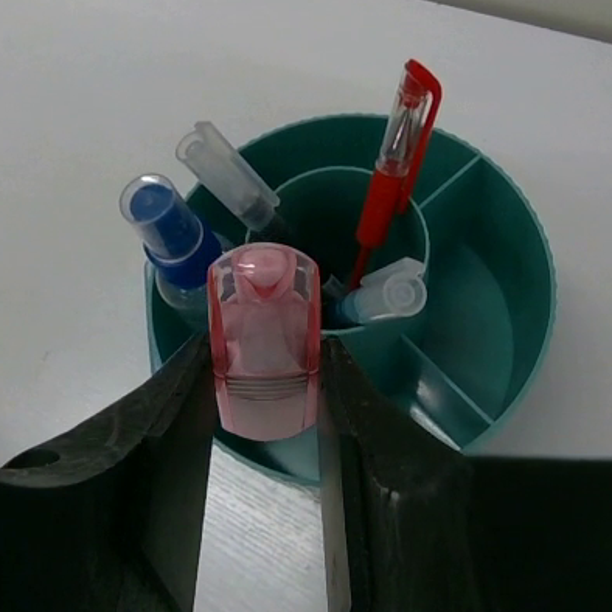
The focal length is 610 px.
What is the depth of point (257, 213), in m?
0.20
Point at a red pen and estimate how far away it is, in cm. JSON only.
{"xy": [420, 90], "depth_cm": 17.6}
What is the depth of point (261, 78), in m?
0.40
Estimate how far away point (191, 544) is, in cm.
11.2
